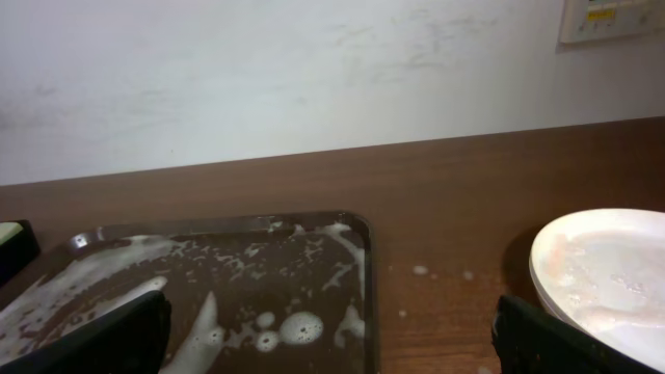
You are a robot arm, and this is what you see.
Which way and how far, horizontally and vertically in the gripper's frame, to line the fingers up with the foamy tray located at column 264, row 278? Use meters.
You'd move 0.069m left and 0.162m down.
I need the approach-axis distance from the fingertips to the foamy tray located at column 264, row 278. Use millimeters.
Roughly 205mm.
